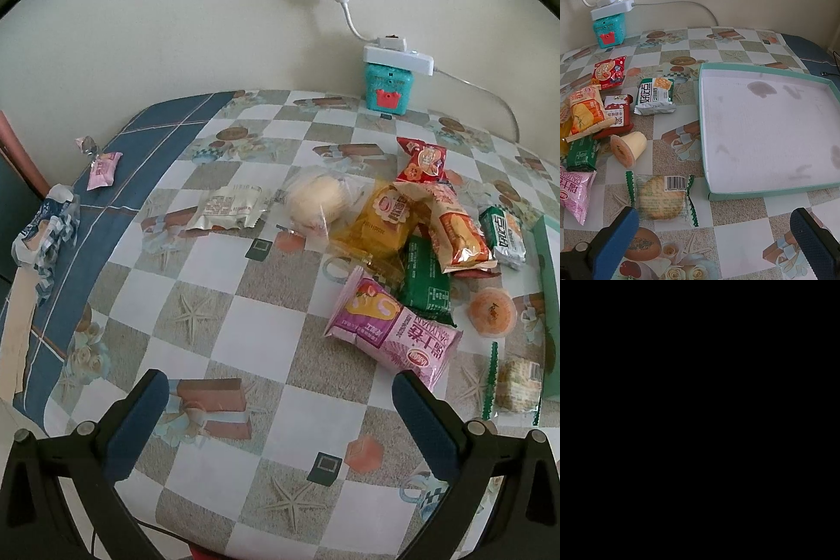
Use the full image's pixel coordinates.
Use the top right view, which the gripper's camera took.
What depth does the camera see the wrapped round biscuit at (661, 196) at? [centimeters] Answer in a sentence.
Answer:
From the viewpoint of this photo, the wrapped round biscuit at (661, 196) is 18.3 cm away.
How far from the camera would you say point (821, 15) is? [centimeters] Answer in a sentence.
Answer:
The camera sees point (821, 15) at a depth of 42.1 cm.
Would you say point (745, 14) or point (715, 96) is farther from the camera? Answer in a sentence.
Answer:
Of point (745, 14) and point (715, 96), the one with the larger depth is point (745, 14).
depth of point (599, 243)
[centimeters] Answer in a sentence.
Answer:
The camera sees point (599, 243) at a depth of 6.4 cm.
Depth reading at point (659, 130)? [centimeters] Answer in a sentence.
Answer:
The camera sees point (659, 130) at a depth of 25.7 cm.
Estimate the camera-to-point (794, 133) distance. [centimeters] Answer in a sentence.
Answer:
The distance from the camera to point (794, 133) is 25.8 cm.
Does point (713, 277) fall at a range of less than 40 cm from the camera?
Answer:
Yes.
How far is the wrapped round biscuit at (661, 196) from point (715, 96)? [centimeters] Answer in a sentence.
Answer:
The straight-line distance between the wrapped round biscuit at (661, 196) and point (715, 96) is 18.4 cm.
